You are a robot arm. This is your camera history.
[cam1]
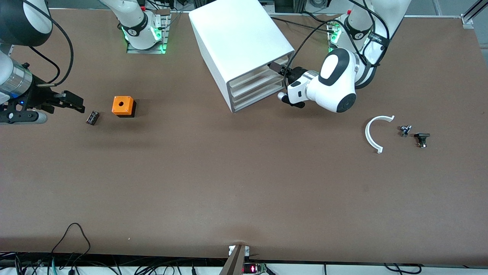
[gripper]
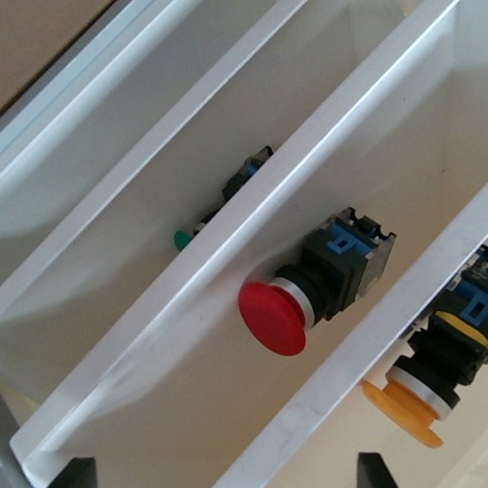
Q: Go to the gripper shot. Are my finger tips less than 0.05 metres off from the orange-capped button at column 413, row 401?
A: Nope
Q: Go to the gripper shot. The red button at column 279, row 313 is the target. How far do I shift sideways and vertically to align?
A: 0.019 metres to the right / 0.049 metres up
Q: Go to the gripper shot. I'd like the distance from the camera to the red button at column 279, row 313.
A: About 0.201 metres
